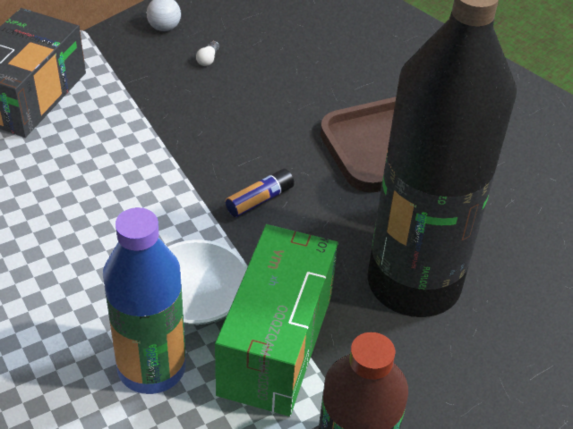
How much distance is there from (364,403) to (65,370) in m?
0.28

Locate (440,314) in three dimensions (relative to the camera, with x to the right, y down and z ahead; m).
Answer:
(0.138, 0.090, 0.866)

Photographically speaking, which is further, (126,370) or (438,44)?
(126,370)

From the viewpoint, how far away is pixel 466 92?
2.253 feet

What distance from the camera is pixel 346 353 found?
833mm

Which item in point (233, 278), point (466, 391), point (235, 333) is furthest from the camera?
point (233, 278)

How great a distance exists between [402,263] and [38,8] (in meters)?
0.84

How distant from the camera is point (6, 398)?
785 millimetres

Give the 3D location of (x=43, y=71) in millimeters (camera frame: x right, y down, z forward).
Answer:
(-249, -147, 987)

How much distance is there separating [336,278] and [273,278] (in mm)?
118

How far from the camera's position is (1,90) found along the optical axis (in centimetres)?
96.0

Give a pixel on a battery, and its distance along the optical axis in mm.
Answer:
(260,192), 935 mm

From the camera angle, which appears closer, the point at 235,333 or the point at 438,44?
the point at 438,44

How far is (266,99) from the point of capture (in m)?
1.06

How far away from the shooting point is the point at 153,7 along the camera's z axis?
1.11 m

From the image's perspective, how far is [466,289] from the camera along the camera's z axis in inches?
34.94

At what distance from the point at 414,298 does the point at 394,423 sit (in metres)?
0.18

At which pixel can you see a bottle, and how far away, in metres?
[145,305], 0.707 metres

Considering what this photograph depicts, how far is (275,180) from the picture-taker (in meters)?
0.95
